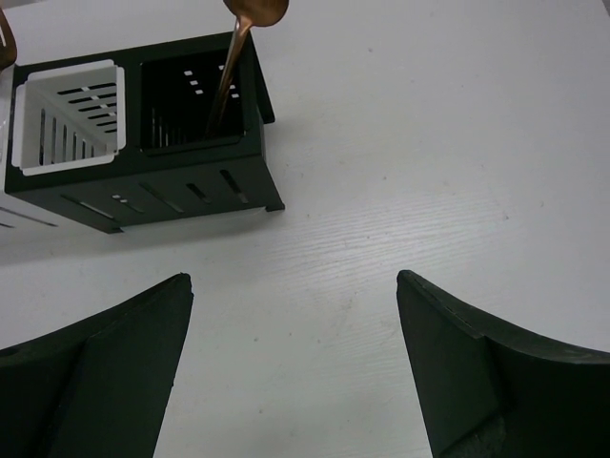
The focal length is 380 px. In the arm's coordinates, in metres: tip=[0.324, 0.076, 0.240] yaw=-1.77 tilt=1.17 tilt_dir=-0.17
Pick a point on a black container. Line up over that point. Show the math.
Black container: at (172, 174)
Spot straight below the gripper: (322, 319)
Error right in the picture ≈ -0.098 m
Error up in the picture ≈ 0.093 m
Picture right, in the arm's axes = (cos(yaw), sin(yaw)) = (cos(-1.77), sin(-1.77)) = (-0.198, -0.980)
Picture up, in the arm's axes = (-sin(yaw), cos(yaw)) = (0.980, -0.198)
Move = error right * picture right + error up * picture up = -0.098 * (-0.198, -0.980) + 0.093 * (0.980, -0.198) = (0.111, 0.078) m
Target = tip + move = (0.324, 0.076) + (0.111, 0.078) = (0.435, 0.154) m
Length of the move = sqrt(0.111^2 + 0.078^2) = 0.136 m
Already lined up (within 0.02 m)? 0.136 >= 0.02, so no
